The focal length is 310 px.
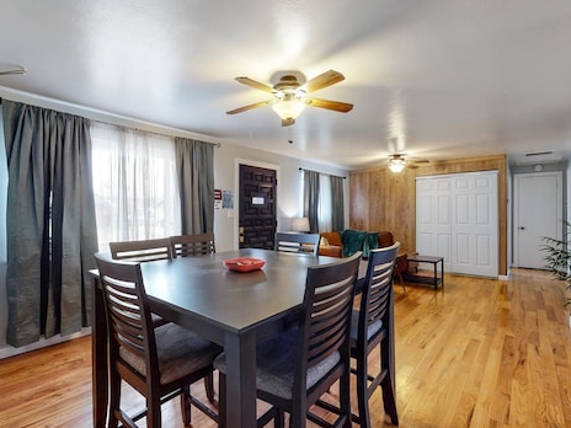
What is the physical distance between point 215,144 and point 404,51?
9.16 ft

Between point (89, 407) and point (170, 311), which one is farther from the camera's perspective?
point (89, 407)

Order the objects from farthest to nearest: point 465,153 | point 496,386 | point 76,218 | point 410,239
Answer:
point 410,239 → point 465,153 → point 76,218 → point 496,386

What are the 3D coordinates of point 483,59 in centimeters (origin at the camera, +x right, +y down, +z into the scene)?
(132, -104, 217)

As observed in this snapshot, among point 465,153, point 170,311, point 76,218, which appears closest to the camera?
point 170,311

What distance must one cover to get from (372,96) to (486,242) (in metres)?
4.45

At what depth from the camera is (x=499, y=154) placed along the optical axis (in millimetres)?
5625

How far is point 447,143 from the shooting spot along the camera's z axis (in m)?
4.73

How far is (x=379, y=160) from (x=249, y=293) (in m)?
5.45

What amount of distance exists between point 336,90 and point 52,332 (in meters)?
3.24

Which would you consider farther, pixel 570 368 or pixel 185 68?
pixel 570 368

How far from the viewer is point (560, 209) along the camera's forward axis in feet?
21.3

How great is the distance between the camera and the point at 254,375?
99 centimetres

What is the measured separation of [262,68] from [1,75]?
6.44 feet

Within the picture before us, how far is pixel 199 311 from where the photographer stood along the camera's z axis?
1095 millimetres

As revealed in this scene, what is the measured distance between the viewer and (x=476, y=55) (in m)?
2.12

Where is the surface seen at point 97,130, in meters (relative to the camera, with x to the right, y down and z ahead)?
(-1.90, -0.84, 3.05)

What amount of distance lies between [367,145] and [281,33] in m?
3.35

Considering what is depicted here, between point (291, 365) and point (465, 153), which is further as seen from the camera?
point (465, 153)

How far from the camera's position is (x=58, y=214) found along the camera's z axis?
8.82 feet

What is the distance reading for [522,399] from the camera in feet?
7.00

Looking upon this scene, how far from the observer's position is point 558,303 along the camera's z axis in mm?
4325

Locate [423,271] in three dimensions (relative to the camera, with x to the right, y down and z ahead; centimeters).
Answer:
(249, 104, 583)
